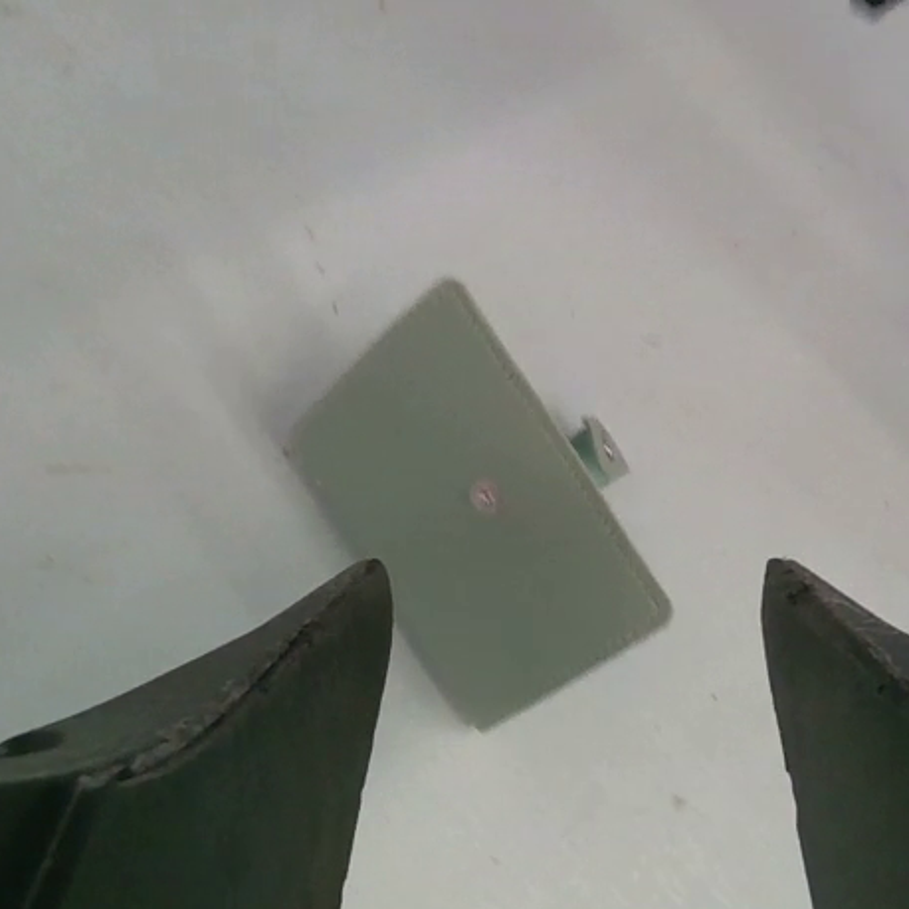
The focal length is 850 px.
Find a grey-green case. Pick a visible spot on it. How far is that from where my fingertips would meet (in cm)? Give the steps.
Where the fingertips would meet: pixel (575, 580), depth ≈ 14.9 cm
Grey-green case: pixel (442, 470), depth ≈ 23.0 cm
Ahead = object depth − fingertip depth = 23.0 − 14.9 = 8.1 cm
Right of the fingertips ≈ -3.7 cm
Down from the fingertips ≈ -2.0 cm
Total distance = √(ahead² + right² + down²) = √(8.1² + (-3.7)² + (-2.0)²) = 9.1 cm
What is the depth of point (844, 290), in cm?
38.9
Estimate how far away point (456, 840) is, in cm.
23.6
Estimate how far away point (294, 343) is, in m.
0.278
